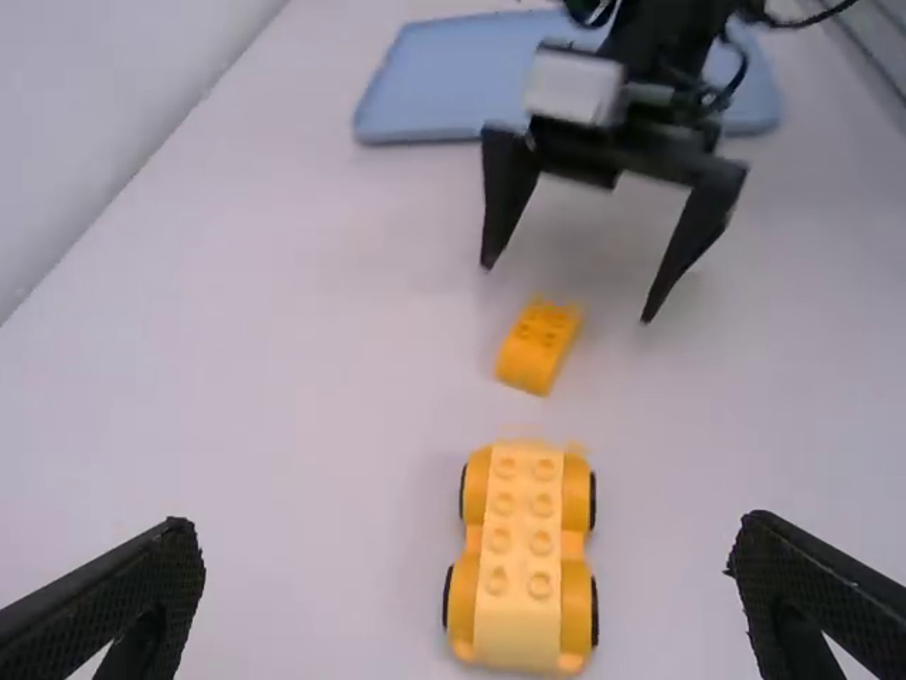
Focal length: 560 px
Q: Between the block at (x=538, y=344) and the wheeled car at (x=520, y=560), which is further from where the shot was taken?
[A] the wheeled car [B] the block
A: B
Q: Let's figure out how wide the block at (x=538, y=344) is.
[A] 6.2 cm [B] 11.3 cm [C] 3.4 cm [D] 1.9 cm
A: C
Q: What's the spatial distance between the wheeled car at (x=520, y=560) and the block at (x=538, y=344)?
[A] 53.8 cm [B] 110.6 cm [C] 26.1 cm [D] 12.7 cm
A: D
